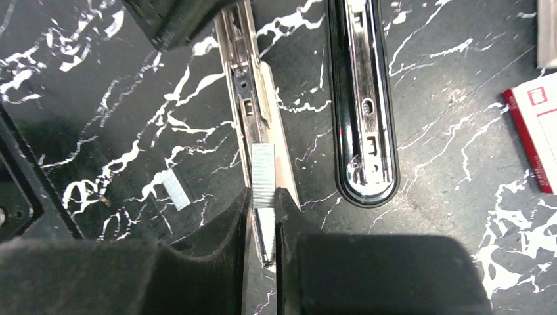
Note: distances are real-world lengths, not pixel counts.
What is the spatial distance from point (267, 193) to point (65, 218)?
0.21 meters

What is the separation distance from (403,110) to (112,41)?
0.802 ft

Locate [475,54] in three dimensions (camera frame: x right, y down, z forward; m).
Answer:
(0.129, -0.070, 0.186)

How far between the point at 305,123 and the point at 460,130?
0.10m

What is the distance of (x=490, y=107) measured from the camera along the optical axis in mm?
183

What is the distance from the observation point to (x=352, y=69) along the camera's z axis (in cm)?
17.3

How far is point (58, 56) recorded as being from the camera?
255 millimetres

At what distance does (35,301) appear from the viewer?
0.03 metres

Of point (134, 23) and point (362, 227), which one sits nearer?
point (362, 227)

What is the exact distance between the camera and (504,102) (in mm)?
181

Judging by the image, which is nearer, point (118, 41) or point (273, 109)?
point (273, 109)

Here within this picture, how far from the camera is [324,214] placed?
0.20 meters

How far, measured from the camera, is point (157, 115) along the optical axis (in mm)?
232

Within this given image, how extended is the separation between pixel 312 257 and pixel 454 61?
0.21 meters

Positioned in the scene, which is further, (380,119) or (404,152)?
(404,152)

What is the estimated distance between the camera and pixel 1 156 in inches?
10.15

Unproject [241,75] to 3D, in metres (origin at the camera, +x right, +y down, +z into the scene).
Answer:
(-0.025, -0.056, 0.188)

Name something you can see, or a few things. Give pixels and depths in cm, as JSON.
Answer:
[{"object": "magazine channel", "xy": [244, 85], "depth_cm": 19.0}]
